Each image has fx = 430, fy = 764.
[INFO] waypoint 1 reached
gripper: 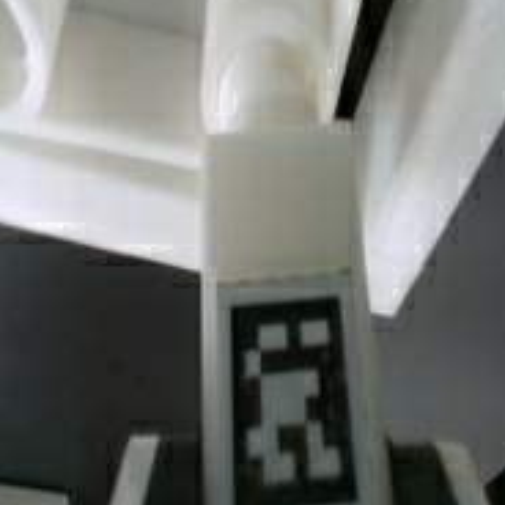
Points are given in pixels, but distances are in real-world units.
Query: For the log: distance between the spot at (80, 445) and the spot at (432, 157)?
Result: 26.2 centimeters
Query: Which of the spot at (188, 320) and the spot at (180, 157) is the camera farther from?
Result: The spot at (188, 320)
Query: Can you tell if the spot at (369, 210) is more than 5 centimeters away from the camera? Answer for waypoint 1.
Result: Yes
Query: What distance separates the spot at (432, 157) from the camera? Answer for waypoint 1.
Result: 10.8 centimeters
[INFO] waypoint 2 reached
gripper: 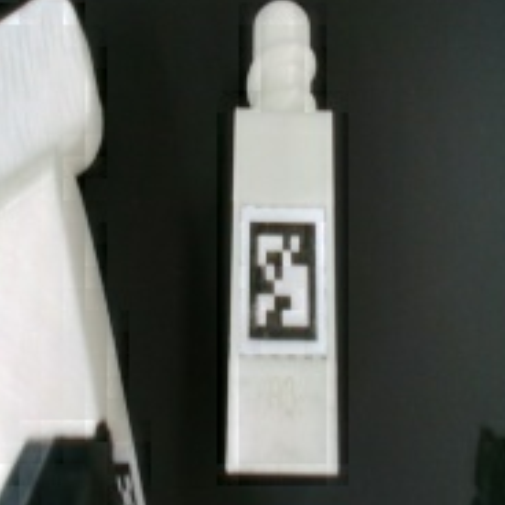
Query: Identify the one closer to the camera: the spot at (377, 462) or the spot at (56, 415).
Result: The spot at (56, 415)
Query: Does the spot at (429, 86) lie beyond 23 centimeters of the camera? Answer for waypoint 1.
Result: No
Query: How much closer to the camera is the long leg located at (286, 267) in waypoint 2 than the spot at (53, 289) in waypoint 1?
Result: 7.8 centimeters
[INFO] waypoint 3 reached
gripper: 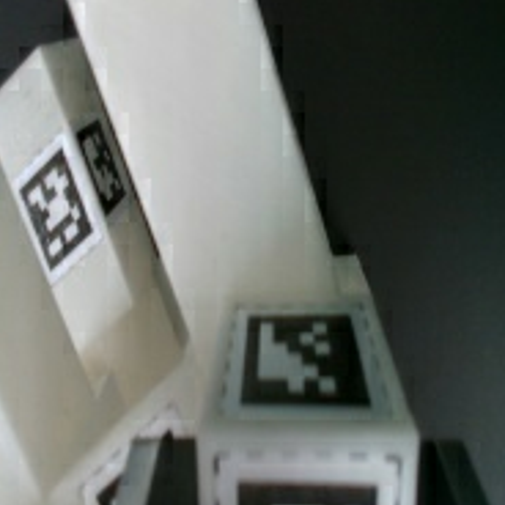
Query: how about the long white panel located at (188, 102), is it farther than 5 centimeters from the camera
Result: Yes
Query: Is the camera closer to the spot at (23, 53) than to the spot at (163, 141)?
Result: No
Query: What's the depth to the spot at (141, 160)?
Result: 9.0 centimeters
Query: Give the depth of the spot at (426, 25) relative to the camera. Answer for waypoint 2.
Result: 17.1 centimeters
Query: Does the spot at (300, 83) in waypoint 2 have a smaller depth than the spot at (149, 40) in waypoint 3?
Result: No
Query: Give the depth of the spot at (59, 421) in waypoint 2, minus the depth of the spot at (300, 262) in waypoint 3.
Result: 2.8 centimeters
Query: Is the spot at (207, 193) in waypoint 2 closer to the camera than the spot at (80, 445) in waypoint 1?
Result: Yes
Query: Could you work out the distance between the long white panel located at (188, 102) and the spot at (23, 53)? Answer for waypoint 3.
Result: 12.1 centimeters
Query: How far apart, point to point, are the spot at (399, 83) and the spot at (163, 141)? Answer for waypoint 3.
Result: 11.8 centimeters
